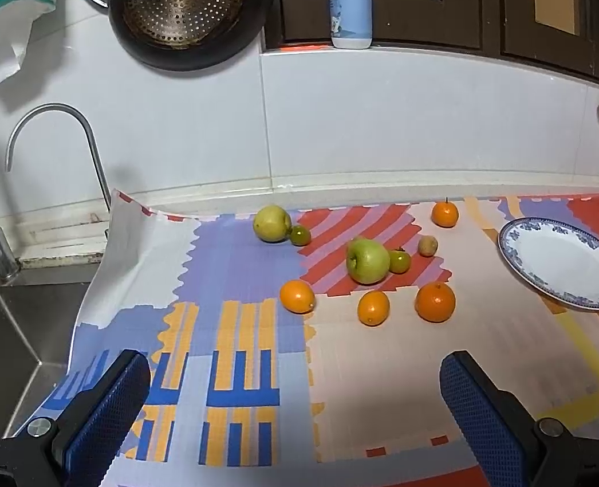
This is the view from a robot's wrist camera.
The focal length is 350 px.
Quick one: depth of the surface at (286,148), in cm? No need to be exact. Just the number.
50
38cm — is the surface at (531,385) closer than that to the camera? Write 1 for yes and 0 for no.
1
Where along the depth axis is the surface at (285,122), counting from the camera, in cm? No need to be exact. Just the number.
48
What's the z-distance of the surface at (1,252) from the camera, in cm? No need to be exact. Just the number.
45
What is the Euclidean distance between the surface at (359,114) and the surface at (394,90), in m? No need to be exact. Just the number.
0.06
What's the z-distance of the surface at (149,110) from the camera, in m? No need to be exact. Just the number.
0.45
